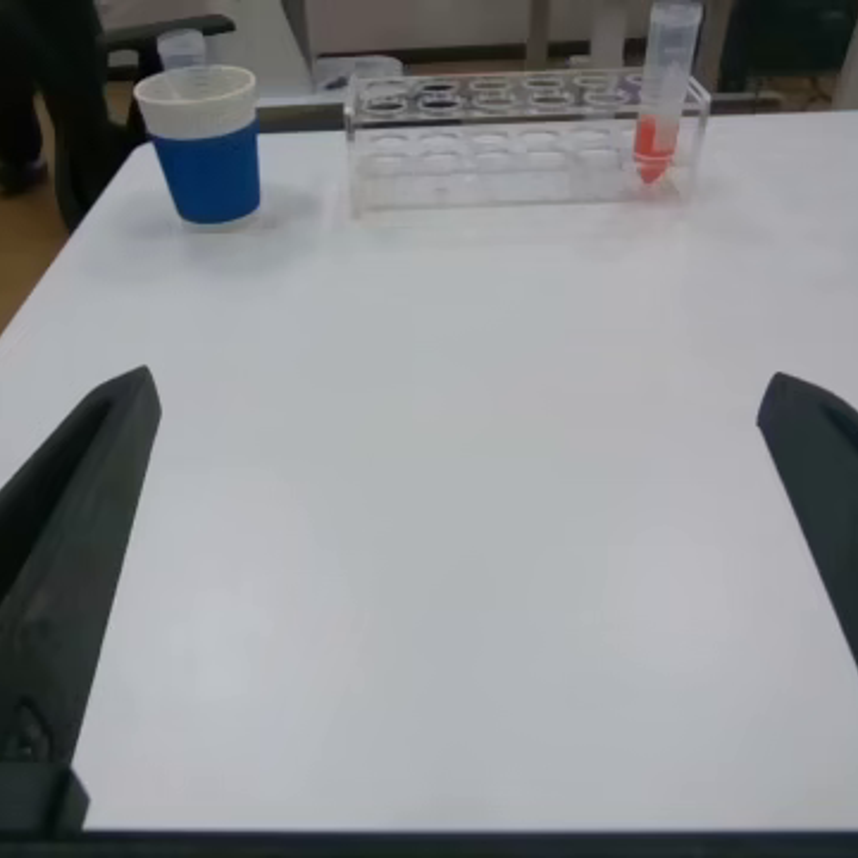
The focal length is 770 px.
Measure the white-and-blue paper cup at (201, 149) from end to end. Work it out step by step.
Actual size ≈ 10.7 cm
Edges: (193, 67), (210, 225)
Apparent size = sqrt((210 - 193)^2 + (225 - 67)^2) = 159 px
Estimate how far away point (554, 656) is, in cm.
27.2
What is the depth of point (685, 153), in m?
0.59
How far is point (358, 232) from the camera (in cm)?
52.3
